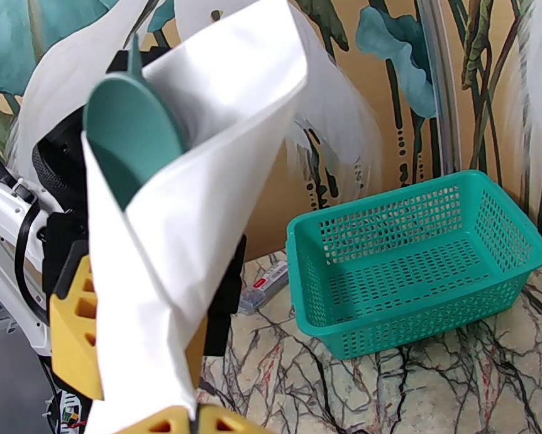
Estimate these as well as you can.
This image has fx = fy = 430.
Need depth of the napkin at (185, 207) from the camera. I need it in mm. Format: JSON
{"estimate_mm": 97}
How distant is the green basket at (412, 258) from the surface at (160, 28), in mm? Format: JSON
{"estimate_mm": 562}
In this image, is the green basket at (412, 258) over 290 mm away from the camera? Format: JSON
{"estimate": true}
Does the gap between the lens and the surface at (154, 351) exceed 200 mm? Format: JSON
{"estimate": false}
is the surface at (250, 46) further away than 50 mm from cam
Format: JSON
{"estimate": true}
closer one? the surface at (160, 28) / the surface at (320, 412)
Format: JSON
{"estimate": "surface at (320, 412)"}
